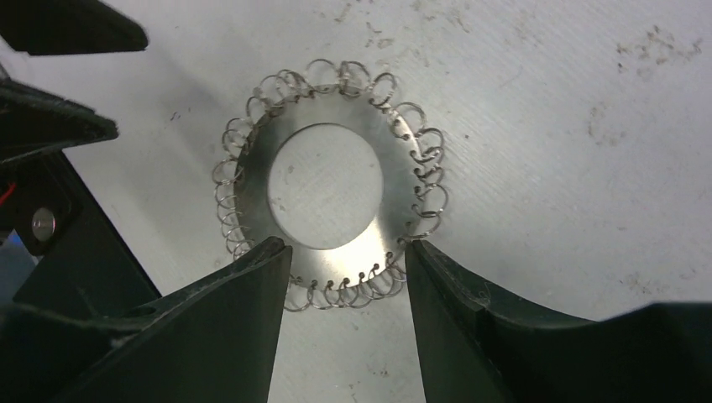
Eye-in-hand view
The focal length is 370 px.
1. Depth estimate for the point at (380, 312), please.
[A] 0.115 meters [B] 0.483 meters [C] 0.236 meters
C
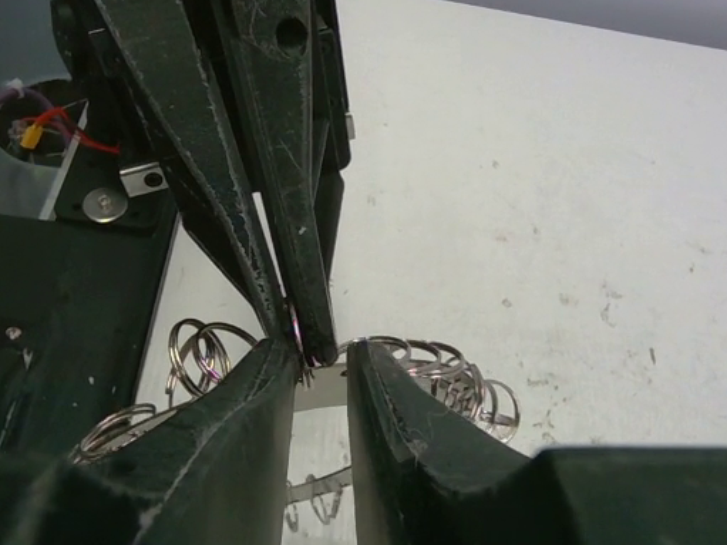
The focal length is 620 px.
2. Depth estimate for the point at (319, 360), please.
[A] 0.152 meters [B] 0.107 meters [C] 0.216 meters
A
